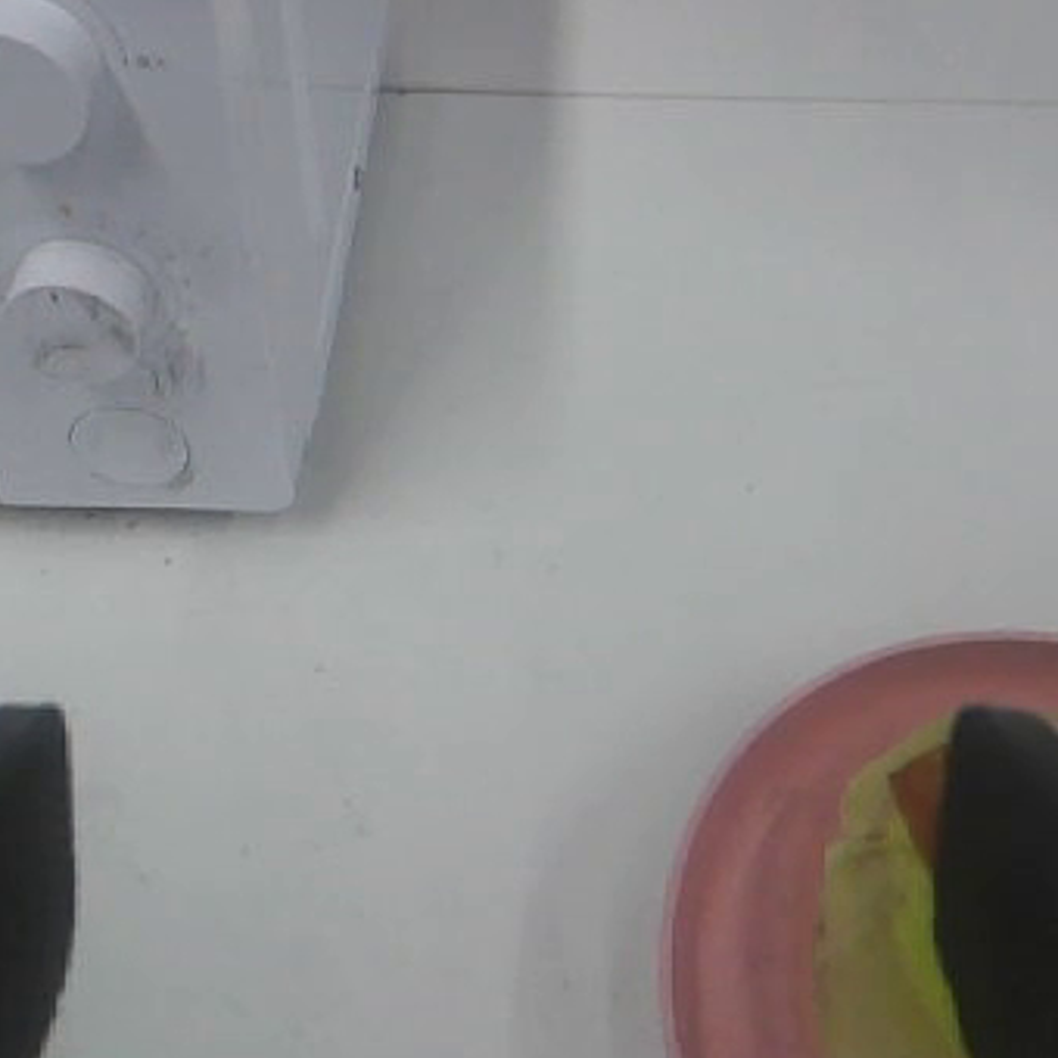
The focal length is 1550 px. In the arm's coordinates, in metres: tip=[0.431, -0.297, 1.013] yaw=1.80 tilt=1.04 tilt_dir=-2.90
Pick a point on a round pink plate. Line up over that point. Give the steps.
Round pink plate: at (745, 813)
Spot straight below the gripper: below the image
Gap right in the image ≈ 0.066 m
Gap up in the image ≈ 0.125 m
Image right, in the arm's axes = (cos(yaw), sin(yaw)) = (cos(1.80), sin(1.80)) = (-0.227, 0.974)
Image up, in the arm's axes = (-sin(yaw), cos(yaw)) = (-0.974, -0.227)
Move = gap right · image right + gap up · image up = 0.066 · (-0.227, 0.974) + 0.125 · (-0.974, -0.227) = (-0.137, 0.036) m
New position = tip + move = (0.431, -0.297) + (-0.137, 0.036) = (0.294, -0.261) m
Length of the move = √((-0.137)² + 0.036²) = 0.142 m
Lined up before the move (within 0.02 m)? 0.142 ≥ 0.02, so no
